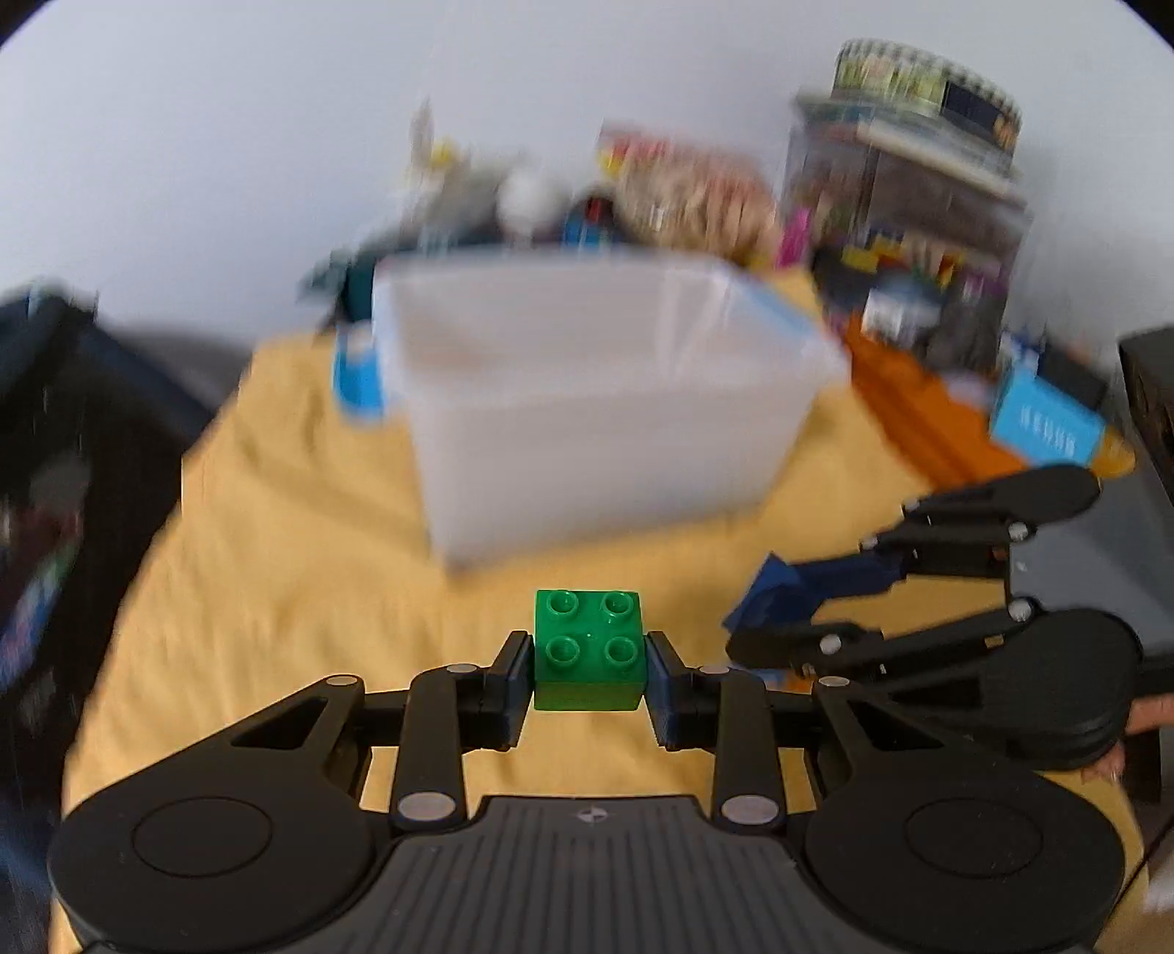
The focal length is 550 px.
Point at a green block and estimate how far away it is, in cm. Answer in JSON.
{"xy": [589, 648], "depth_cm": 13.3}
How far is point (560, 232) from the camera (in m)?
0.61
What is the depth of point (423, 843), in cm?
5.3
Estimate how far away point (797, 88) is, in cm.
57.0
